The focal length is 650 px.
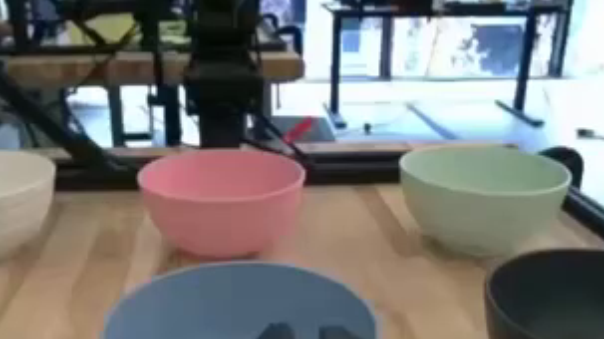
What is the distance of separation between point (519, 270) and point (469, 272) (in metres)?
0.15

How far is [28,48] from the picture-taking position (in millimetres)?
1895

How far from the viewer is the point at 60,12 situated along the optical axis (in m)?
2.05

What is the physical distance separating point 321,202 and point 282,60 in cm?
114.5

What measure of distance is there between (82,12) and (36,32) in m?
0.16

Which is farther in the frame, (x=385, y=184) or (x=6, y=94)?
(x=385, y=184)

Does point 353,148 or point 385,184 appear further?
point 353,148

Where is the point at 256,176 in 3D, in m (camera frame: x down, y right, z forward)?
(0.008, -0.046, 0.645)

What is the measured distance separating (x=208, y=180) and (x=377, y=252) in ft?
0.60

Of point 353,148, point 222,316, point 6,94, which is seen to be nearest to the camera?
point 222,316

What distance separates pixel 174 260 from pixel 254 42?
0.27 meters

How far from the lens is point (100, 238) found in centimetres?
61.5

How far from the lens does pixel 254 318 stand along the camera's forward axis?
0.40m

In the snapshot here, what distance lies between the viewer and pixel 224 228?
53.8 cm

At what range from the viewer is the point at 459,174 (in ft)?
2.19

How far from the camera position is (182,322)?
381mm

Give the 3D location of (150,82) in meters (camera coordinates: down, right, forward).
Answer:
(-0.236, -0.422, 1.805)

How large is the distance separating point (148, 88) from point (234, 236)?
1.36 m

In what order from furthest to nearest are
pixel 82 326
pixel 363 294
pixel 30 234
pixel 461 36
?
pixel 461 36 → pixel 30 234 → pixel 363 294 → pixel 82 326

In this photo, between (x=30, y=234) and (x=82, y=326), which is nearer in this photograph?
(x=82, y=326)

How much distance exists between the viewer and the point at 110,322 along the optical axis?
32.8 cm

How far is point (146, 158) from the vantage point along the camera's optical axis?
31.74 inches

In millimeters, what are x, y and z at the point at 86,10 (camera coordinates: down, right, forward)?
(-495, -681, 2059)
